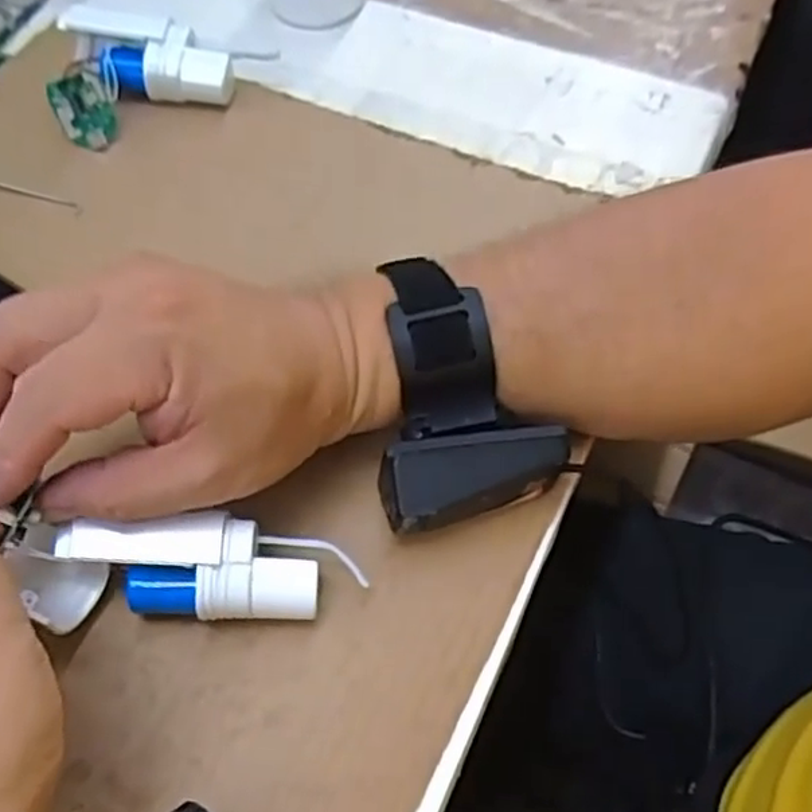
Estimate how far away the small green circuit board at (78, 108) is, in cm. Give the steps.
Opposite edges: (82, 64), (82, 148)
True size ≈ 4.3 cm
Apparent size = 148 − 64 = 84 px
Focal length ≈ 830 px
Distance from the camera = focal length × true size ÷ apparent size = 830 × 4.3 ÷ 84 = 42.5 cm
